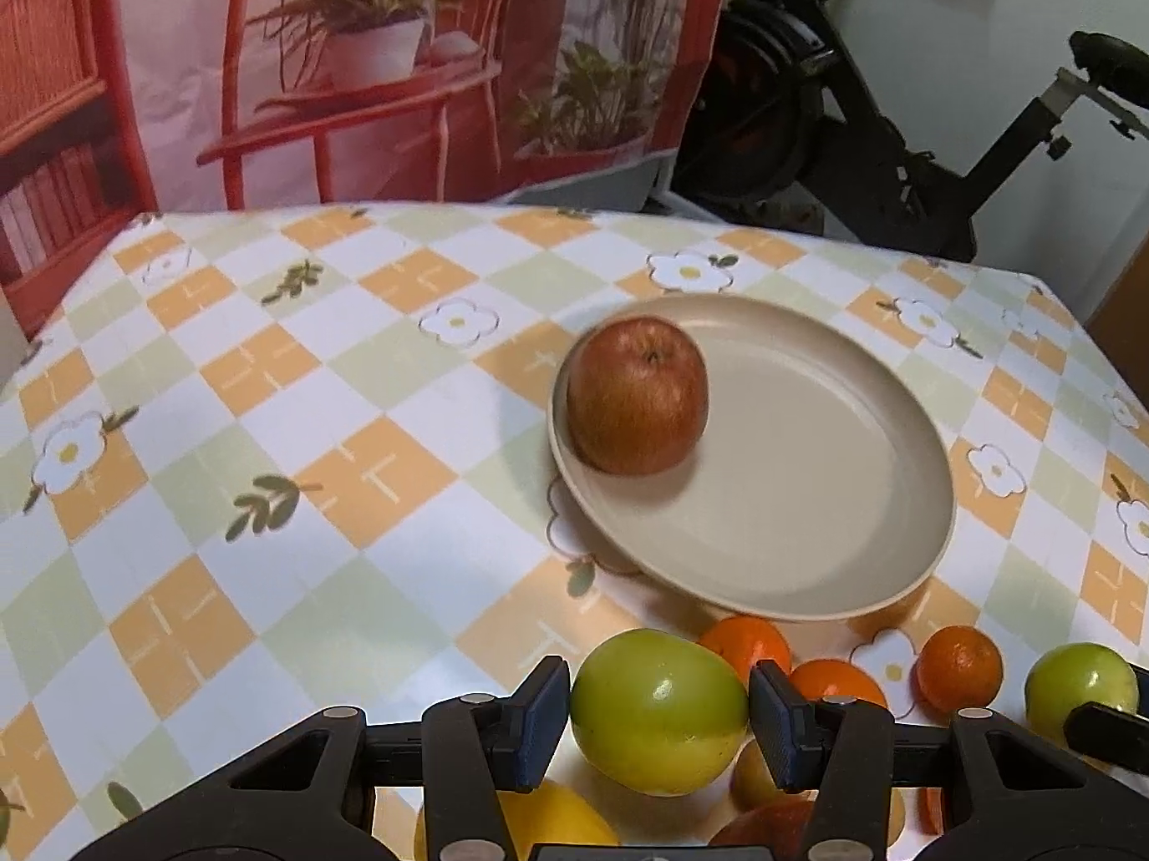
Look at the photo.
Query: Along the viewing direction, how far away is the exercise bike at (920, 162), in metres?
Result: Along the camera's viewing axis, the exercise bike at (920, 162) is 0.878 m out.
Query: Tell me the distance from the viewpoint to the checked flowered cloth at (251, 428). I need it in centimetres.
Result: The checked flowered cloth at (251, 428) lies at roughly 25.4 cm from the camera.
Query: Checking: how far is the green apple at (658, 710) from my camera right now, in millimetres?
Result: The distance between the lens and the green apple at (658, 710) is 138 mm.
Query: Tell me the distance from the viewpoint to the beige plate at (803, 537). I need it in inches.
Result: The camera sees the beige plate at (803, 537) at a depth of 10.8 in.
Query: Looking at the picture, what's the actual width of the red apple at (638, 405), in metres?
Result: The width across the red apple at (638, 405) works out to 0.059 m.
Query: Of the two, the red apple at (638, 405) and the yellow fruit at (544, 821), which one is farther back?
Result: Of the red apple at (638, 405) and the yellow fruit at (544, 821), the more distant from the viewpoint is the red apple.
